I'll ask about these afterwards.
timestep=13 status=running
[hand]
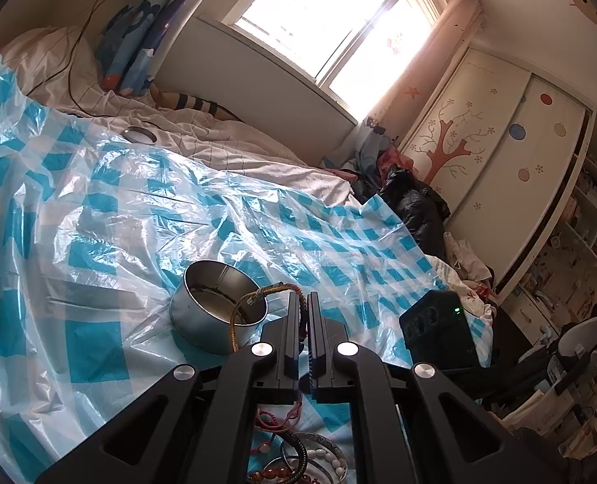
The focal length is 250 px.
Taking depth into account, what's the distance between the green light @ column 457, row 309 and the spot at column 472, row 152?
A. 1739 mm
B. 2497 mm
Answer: A. 1739 mm
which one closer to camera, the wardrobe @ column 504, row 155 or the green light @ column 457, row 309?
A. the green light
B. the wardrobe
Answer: A. the green light
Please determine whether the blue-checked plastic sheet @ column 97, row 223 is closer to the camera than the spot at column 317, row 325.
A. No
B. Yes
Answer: A. No
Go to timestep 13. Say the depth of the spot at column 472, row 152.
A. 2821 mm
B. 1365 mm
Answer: B. 1365 mm
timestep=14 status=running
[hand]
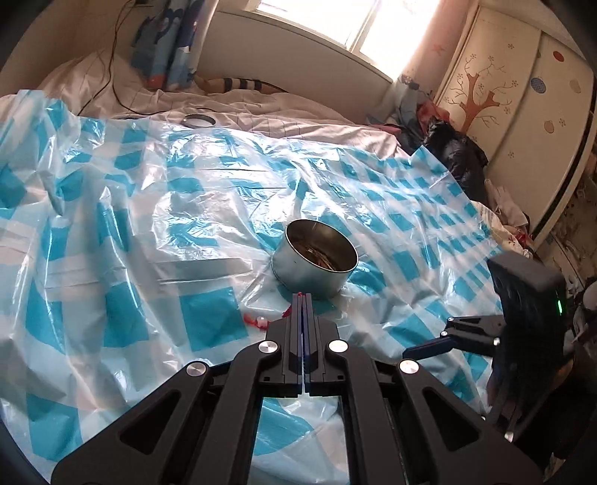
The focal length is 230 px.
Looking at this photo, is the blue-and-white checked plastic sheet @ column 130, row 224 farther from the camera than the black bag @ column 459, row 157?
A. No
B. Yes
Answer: A. No
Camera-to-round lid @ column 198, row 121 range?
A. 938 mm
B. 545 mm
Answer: B. 545 mm
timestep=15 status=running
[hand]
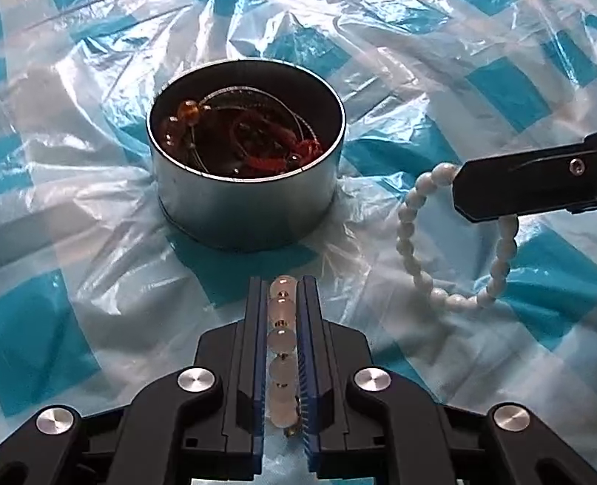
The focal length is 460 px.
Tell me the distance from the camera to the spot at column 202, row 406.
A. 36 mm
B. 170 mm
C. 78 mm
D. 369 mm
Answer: C. 78 mm
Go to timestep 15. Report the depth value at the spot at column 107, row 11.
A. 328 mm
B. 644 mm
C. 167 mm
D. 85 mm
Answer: A. 328 mm
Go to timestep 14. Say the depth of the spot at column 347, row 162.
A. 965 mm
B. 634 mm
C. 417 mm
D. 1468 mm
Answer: B. 634 mm
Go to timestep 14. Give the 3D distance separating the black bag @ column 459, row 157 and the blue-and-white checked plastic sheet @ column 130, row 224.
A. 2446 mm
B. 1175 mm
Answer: B. 1175 mm
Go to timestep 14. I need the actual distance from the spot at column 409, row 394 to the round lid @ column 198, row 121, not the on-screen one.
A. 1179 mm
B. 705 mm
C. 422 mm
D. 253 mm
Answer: B. 705 mm
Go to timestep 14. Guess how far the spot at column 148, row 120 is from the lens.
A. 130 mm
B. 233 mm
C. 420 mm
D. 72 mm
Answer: C. 420 mm
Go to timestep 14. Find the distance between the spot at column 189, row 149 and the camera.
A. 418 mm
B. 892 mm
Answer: A. 418 mm
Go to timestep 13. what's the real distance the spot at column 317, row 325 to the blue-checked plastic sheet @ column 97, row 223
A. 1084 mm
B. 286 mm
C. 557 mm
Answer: B. 286 mm
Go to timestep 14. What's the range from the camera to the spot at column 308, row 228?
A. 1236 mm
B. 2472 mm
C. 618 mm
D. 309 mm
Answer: D. 309 mm
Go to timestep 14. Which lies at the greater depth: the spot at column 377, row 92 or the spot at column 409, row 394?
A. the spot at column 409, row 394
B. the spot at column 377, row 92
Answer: B. the spot at column 377, row 92
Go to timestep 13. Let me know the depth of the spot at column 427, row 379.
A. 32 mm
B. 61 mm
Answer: B. 61 mm
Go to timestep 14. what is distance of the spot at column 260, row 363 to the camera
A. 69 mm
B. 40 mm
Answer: A. 69 mm
